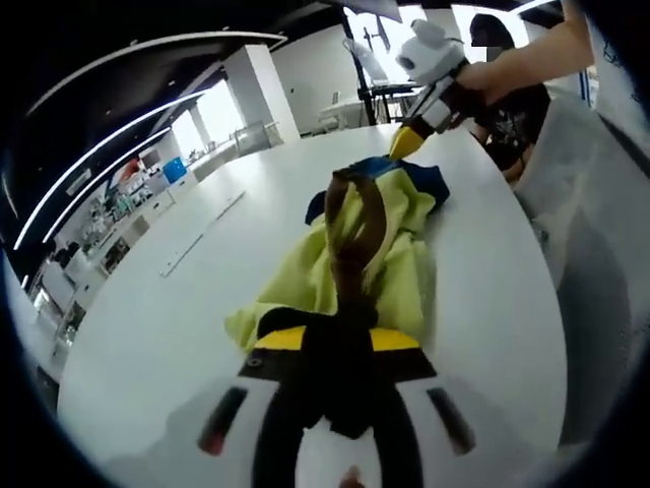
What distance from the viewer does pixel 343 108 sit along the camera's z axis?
199.7 centimetres

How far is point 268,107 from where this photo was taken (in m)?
3.64

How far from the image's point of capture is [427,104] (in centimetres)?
20.8

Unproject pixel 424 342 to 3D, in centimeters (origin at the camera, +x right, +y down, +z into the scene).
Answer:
(6.8, 7.9, 13.8)

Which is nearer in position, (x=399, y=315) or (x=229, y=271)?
(x=399, y=315)

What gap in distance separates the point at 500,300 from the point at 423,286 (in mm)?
75

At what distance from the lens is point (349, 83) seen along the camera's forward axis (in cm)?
388.2

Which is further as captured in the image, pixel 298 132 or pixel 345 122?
pixel 298 132

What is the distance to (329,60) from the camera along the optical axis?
141.26 inches

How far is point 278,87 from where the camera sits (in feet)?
12.44

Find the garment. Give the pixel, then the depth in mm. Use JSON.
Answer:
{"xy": [391, 254], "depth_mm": 166}

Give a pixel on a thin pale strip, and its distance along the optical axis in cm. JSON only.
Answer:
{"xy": [203, 236], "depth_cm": 40.1}

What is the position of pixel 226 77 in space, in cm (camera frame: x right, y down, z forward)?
(-278.2, -414.0, 384.5)

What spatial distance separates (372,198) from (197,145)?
270.20 inches

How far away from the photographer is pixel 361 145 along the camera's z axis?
0.54m

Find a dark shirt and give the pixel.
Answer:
[518, 112]

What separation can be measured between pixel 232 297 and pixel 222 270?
0.07 m

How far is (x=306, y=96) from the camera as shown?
168.63 inches

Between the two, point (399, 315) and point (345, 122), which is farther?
point (345, 122)

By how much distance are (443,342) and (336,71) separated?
5253mm
